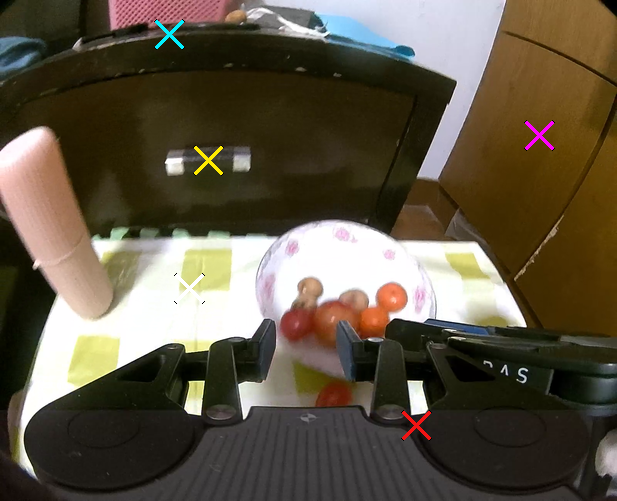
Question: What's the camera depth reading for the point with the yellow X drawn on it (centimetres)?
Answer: 27.6

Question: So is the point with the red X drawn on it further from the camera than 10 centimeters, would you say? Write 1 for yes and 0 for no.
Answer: 0

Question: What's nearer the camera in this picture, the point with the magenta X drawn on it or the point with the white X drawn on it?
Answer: point with the white X drawn on it

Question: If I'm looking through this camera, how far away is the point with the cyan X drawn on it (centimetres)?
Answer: 17.8

